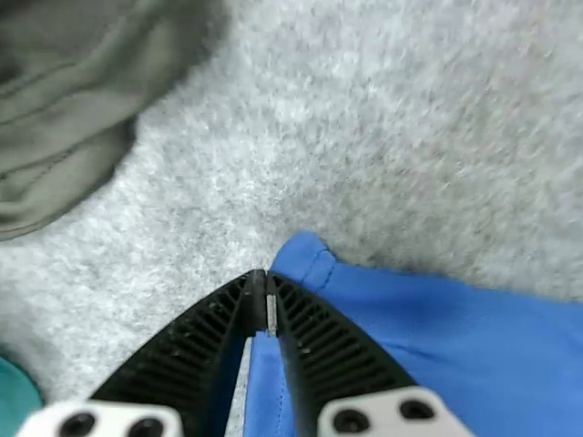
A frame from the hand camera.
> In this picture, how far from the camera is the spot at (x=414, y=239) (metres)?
About 0.132 metres.
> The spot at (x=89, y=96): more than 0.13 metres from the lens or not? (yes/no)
No.
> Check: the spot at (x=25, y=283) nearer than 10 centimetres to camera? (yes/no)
No.
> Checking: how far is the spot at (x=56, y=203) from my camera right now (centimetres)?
About 11.8 centimetres.
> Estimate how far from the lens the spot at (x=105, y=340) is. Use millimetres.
About 144 millimetres.
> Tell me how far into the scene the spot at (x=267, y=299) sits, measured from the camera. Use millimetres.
About 123 millimetres.
